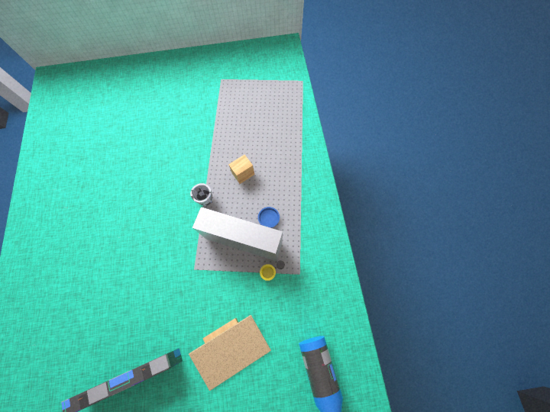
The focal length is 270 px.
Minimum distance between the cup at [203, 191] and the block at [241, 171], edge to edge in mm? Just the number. 74
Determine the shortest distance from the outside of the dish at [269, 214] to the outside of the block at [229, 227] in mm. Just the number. 22
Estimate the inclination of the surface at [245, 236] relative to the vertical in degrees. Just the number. 90
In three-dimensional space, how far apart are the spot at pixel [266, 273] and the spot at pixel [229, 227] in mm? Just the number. 160
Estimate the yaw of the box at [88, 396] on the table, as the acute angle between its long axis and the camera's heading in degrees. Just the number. 70
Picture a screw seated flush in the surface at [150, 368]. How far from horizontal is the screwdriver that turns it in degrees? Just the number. 90
